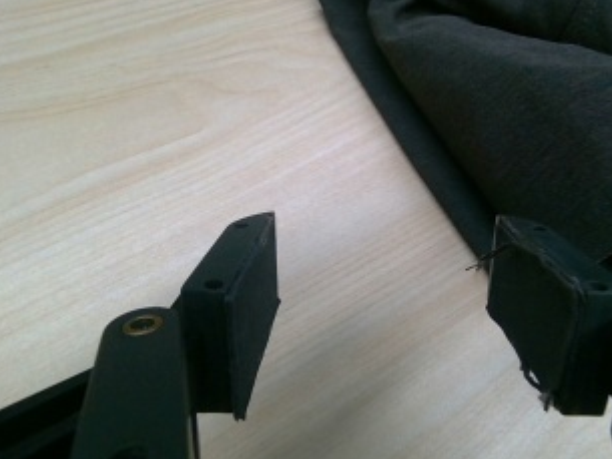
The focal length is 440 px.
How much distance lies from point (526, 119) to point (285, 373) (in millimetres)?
108

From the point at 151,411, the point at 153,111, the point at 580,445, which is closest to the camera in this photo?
the point at 151,411

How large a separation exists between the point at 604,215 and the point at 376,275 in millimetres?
69

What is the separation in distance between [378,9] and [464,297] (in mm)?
127

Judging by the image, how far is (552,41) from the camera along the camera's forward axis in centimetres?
15.6

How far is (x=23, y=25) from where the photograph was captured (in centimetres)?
18.3

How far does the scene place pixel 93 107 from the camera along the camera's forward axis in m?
0.165

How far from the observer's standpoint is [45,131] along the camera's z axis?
0.524 ft

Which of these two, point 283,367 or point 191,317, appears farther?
point 283,367

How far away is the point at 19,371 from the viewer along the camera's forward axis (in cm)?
12.3

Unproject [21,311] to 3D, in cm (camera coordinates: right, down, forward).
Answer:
(-7.9, 2.3, 13.0)

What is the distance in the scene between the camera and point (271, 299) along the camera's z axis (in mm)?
96

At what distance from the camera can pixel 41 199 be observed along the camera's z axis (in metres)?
0.147

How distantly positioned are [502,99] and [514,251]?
0.075 meters

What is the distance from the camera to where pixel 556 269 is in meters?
0.073

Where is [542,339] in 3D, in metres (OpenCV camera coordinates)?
(0.043, 0.020, 0.075)

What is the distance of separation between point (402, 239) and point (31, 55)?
157mm

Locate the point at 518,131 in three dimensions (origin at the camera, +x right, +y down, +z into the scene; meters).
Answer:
(0.069, -0.032, 0.134)

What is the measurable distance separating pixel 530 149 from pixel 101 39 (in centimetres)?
16.8

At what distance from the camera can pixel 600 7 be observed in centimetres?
14.4

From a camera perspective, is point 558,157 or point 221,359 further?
point 558,157

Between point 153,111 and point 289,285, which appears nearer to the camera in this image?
point 289,285

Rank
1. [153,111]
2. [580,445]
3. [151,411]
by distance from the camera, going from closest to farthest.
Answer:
[151,411]
[580,445]
[153,111]
